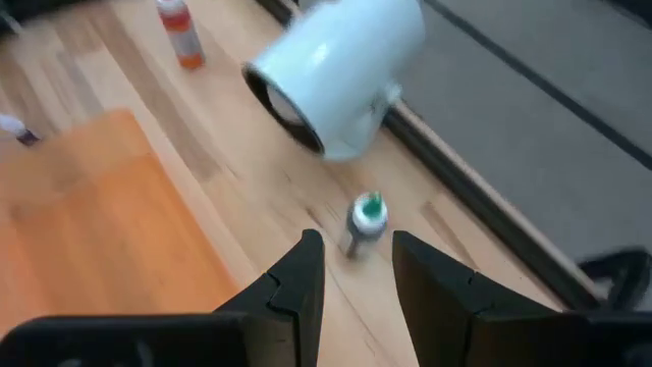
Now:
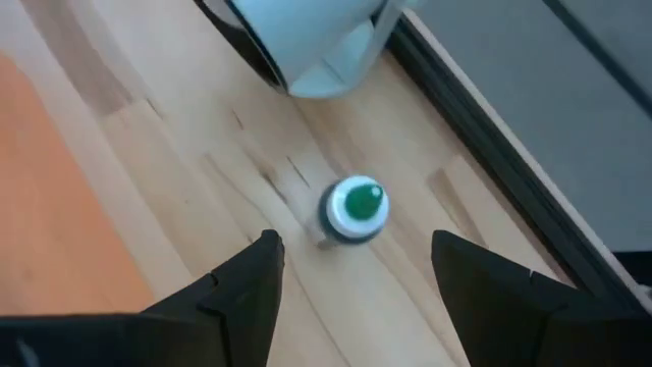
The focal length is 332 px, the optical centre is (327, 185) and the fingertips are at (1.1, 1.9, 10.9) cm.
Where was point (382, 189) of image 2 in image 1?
[381, 199]
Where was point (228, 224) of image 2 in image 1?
[286, 245]
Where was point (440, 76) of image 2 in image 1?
[420, 141]
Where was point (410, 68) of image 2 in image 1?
[401, 137]
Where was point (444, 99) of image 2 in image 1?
[424, 154]
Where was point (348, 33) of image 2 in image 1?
[358, 119]
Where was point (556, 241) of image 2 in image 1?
[523, 252]
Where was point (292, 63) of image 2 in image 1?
[326, 139]
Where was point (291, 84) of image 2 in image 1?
[326, 150]
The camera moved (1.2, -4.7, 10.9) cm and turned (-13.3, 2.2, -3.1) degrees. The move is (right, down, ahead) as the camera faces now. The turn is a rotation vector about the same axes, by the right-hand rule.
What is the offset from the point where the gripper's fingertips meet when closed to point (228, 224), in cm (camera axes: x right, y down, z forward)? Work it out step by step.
Same point in image 1: (286, 245)
Lens distortion: small
With the camera's turn undone = (286, 245) rotated by (13.3, -2.2, 3.1) degrees = (273, 165)
Parallax in y = 165 - 224 = -59 px
Pixels from centre = 165 - 185 = -20 px
Depth = (focal length * move down - pixels from centre * move ahead) / parallax = (332 * (-4.7) - (-20) * 10.9) / (-59) = (-1560.4 - (-218)) / (-59) = -1342.4 / (-59) = 22.8 cm
Right of the camera = (x - centre x) * depth / focal length = (228 - 327) * 22.8 / 332 = -6.8 cm
Down from the camera = (y - centre y) * depth / focal length = (224 - 185) * 22.8 / 332 = 2.7 cm
Offset = (right, down, depth) - fingertips = (-6.8, 2.7, 22.8) - (1.1, 1.9, 10.9) = (-7.9, 0.8, 11.9) cm
Between the fingers? no
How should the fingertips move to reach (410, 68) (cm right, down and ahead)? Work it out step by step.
Same point in image 1: (401, 137)
Lens distortion: small, but the point shifts too little to triangulate reliably
Depth by eye ≈ 26.6 cm
Right of the camera = (x - centre x) * depth / focal length = (410 - 327) * 26.6 / 332 = 6.7 cm
Down from the camera = (y - centre y) * depth / focal length = (68 - 185) * 26.6 / 332 = -9.4 cm
Offset = (right, down, depth) - fingertips = (6.7, -9.4, 26.6) - (1.1, 1.9, 10.9) = (5.6, -11.3, 15.7) cm
Between the fingers? no
